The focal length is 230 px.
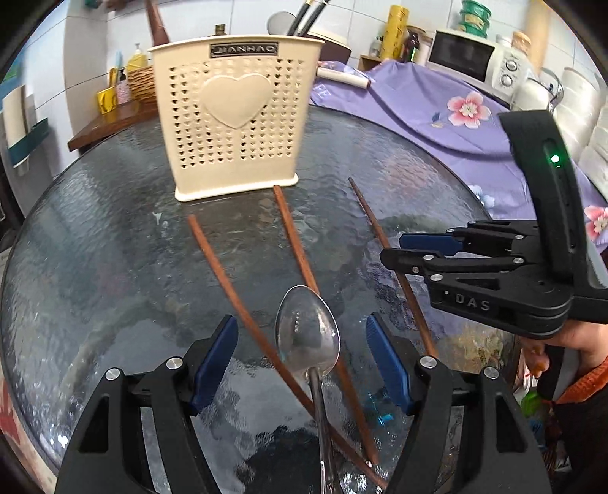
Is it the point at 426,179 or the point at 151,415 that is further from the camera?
the point at 426,179

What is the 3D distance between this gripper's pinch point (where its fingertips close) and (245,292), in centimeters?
4.9

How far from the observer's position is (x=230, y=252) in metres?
0.178

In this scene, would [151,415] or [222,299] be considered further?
[222,299]

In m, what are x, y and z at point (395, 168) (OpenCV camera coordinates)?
(0.143, -0.136, 0.324)

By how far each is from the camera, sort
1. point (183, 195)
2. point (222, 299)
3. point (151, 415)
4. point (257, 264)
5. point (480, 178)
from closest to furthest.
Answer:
point (151, 415)
point (222, 299)
point (257, 264)
point (183, 195)
point (480, 178)

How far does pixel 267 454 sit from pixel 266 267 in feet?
0.425

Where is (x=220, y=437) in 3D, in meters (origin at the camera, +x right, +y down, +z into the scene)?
(-0.046, 0.100, 0.094)

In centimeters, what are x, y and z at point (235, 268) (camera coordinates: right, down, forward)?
(-5.1, 1.0, 16.9)

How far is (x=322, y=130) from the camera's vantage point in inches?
15.18

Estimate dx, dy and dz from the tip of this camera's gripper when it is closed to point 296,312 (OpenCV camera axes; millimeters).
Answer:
(-4, -2, 4)

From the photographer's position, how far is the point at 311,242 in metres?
0.196

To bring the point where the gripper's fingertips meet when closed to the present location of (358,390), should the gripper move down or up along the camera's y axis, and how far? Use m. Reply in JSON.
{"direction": "down", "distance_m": 0.047}

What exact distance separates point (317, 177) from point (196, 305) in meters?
0.197

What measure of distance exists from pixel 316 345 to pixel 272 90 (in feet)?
0.629

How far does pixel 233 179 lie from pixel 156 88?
12.0 cm

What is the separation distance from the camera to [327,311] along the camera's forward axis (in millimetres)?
139

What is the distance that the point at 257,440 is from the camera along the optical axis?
0.315ft

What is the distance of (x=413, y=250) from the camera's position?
15.5cm

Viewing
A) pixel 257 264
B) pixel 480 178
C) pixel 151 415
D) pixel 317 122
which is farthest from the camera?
pixel 480 178

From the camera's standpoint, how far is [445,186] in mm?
321

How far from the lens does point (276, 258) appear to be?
180 millimetres

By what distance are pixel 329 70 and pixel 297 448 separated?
860mm

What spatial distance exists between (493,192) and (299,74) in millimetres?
629

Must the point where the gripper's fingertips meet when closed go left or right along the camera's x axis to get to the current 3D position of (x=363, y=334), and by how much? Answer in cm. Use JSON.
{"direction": "right", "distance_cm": 4.0}

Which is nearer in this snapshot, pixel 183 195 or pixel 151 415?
pixel 151 415

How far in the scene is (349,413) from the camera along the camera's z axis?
11.2 cm
